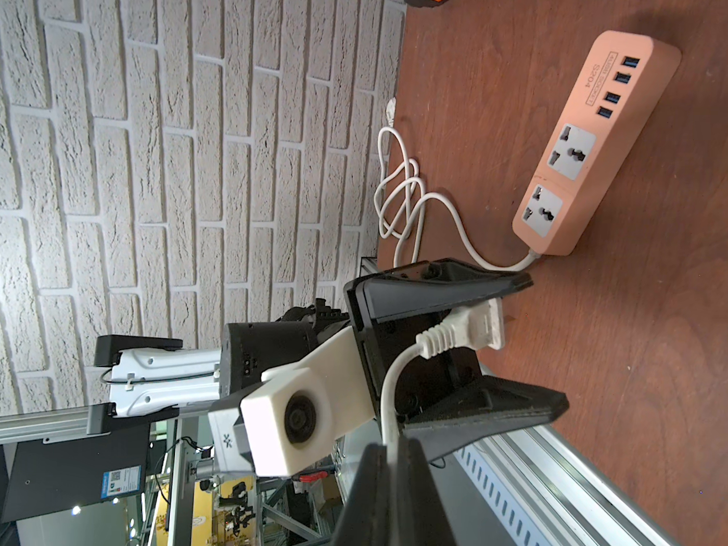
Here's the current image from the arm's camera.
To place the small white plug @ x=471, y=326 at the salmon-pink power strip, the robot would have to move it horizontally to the right in the image.
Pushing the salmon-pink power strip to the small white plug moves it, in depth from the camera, closer
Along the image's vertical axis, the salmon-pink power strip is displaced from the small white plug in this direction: up.
